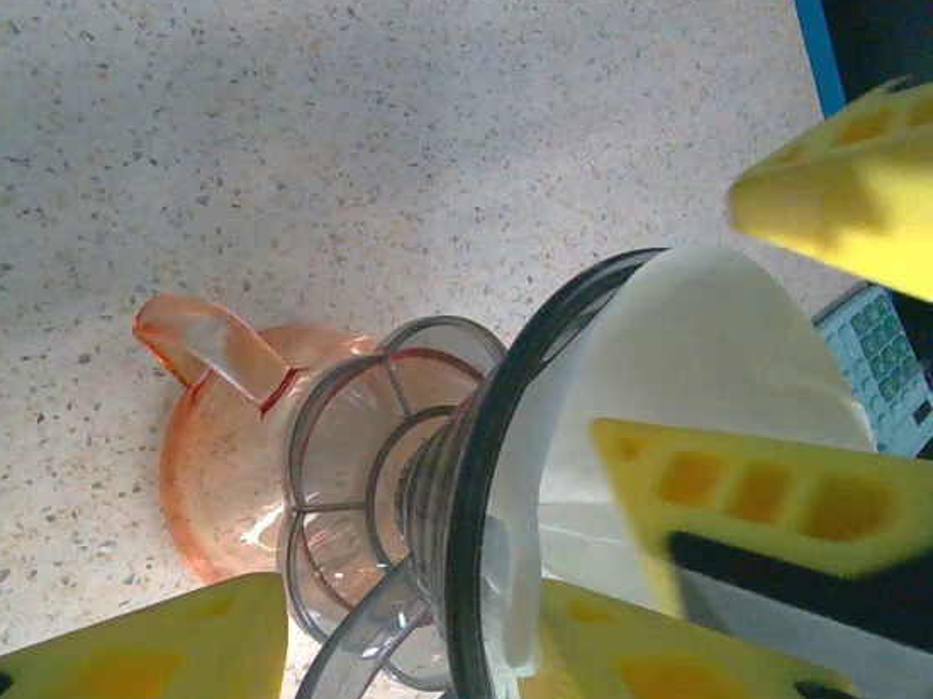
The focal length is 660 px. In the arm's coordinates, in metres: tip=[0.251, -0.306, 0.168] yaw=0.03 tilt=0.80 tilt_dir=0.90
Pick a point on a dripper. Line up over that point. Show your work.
Dripper: pixel (477, 523)
Where the gripper would land: (398, 611)
Offset right in the image ≈ 0.008 m
Offset up in the image ≈ 0.012 m
Image right, in the arm's axes = (cos(yaw), sin(yaw)) = (cos(0.03), sin(0.03)) = (1.000, 0.030)
Image up, in the arm's axes = (-sin(yaw), cos(yaw)) = (-0.030, 1.000)
Move = offset right × image right + offset up × image up = 0.008 × (1.000, 0.030) + 0.012 × (-0.030, 1.000) = (0.008, 0.012) m
Goal = tip + move = (0.251, -0.306) + (0.008, 0.012) = (0.259, -0.294) m
Length of the move = √(0.008² + 0.012²) = 0.014 m
Lined up before the move (within 0.02 m)? 0.014 < 0.02, so yes
